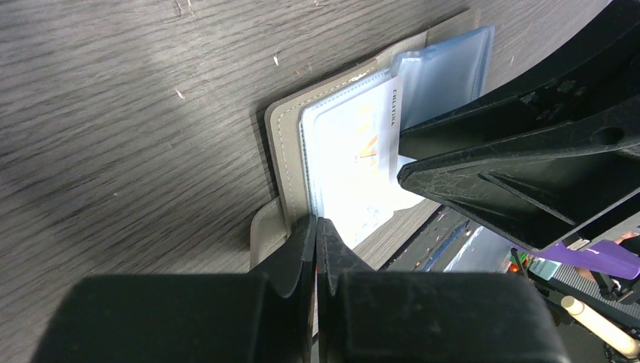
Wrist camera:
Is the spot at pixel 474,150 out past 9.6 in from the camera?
no
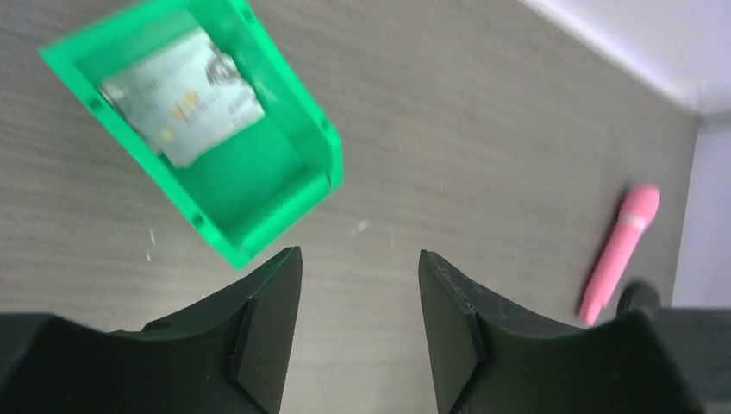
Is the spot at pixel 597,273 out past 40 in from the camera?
no
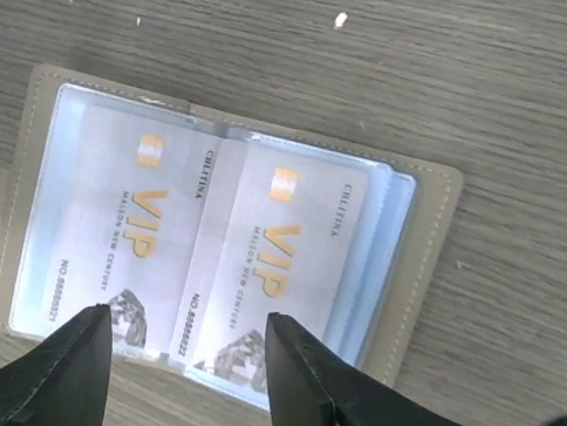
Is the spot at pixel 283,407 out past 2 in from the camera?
yes
